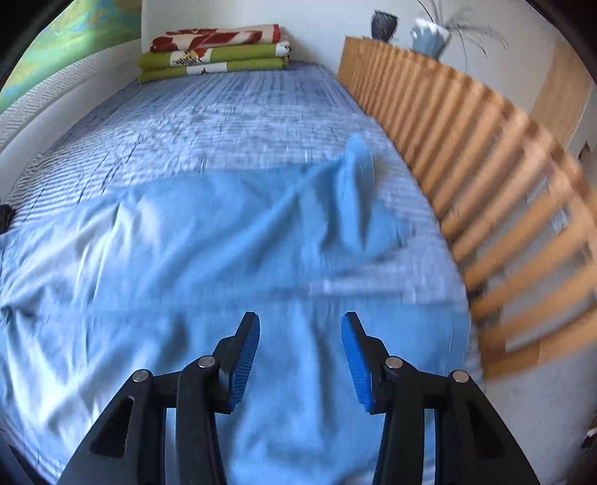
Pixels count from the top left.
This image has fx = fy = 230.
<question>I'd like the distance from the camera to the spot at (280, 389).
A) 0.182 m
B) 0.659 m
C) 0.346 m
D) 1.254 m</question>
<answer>A</answer>
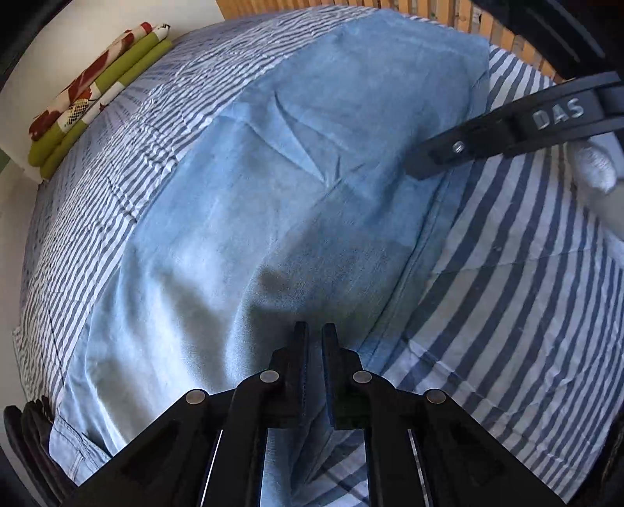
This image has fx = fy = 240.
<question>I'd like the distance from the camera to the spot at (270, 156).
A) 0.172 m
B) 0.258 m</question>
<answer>A</answer>
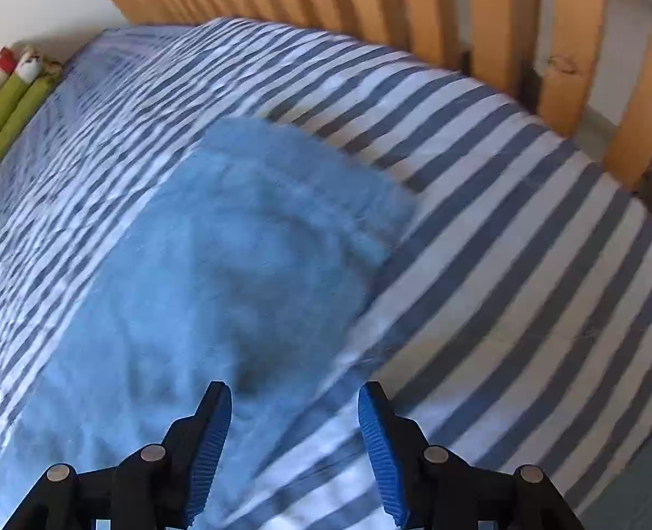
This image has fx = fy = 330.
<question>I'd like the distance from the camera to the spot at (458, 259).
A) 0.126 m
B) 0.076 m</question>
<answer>A</answer>
